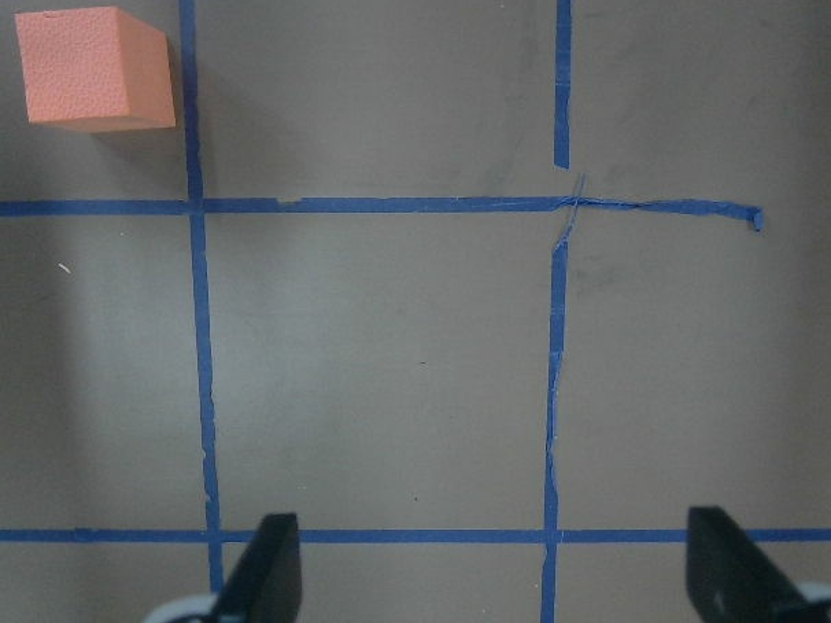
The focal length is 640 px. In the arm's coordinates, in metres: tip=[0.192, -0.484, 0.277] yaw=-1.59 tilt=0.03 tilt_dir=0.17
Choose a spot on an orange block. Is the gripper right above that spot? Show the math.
Orange block: pixel (96, 63)
Spot straight below the gripper: (462, 342)
Gap right in the picture ≈ -0.202 m
Gap up in the picture ≈ 0.174 m
Picture right, in the arm's axes = (cos(yaw), sin(yaw)) = (cos(-1.59), sin(-1.59)) = (-0.019, -1.000)
Picture up, in the arm's axes = (-sin(yaw), cos(yaw)) = (1.000, -0.019)
Move = gap right * picture right + gap up * picture up = -0.202 * (-0.019, -1.000) + 0.174 * (1.000, -0.019) = (0.178, 0.199) m
Goal = tip + move = (0.192, -0.484) + (0.178, 0.199) = (0.370, -0.285) m
Length of the move = sqrt(0.178^2 + 0.199^2) = 0.267 m
Lined up (within 0.02 m)? 0.267 >= 0.02, so no
